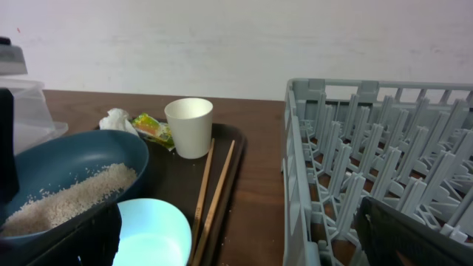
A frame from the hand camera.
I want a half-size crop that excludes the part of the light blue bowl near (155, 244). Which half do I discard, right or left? left
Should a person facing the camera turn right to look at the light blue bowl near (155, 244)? yes
